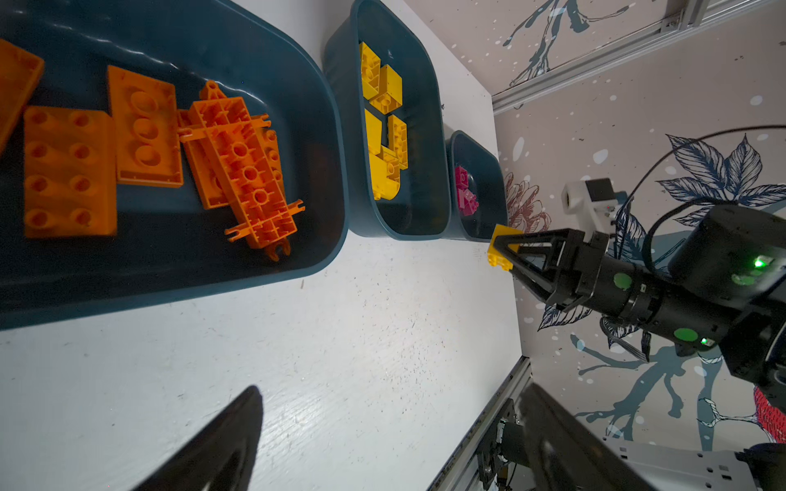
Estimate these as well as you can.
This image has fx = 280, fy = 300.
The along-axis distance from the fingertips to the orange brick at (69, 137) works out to 4 inches.
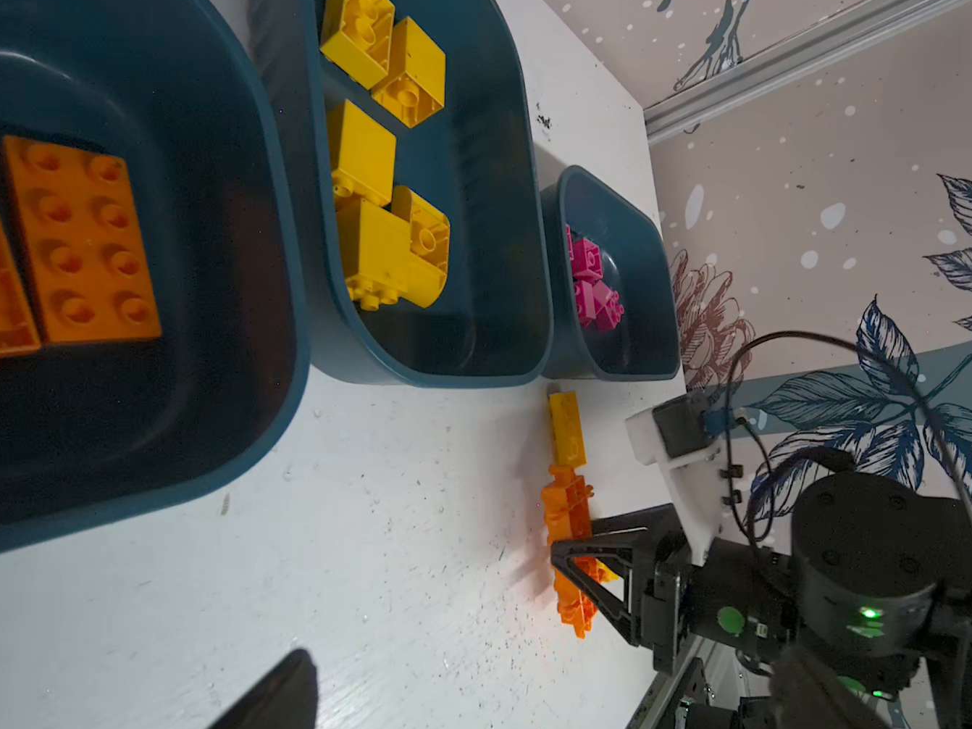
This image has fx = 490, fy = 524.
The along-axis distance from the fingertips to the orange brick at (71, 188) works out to 5 inches.
